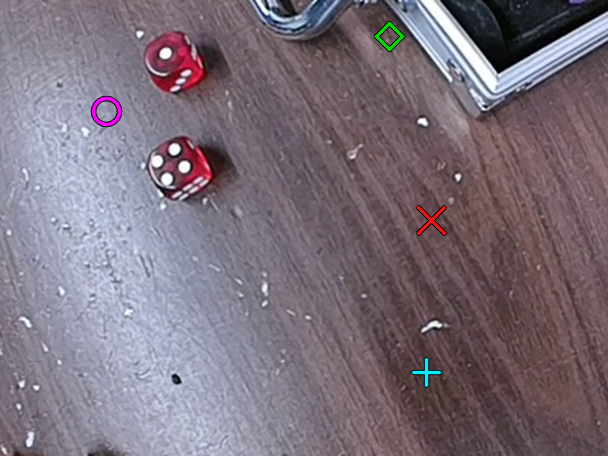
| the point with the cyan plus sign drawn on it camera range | 6.4 inches. |
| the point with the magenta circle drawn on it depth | 7.2 inches. |
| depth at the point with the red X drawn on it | 6.6 inches. |
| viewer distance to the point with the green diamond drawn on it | 6.8 inches. |
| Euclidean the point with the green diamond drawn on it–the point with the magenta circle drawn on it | 4.1 inches. |
